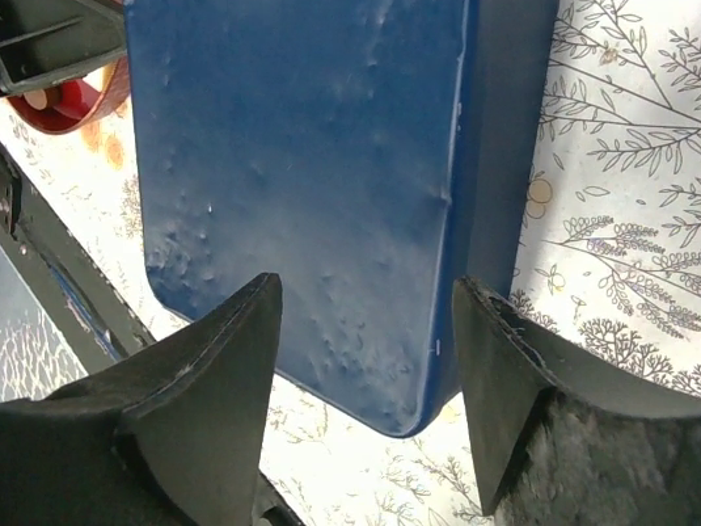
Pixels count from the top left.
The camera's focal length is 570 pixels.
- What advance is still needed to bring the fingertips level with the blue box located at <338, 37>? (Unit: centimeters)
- 8.8 cm
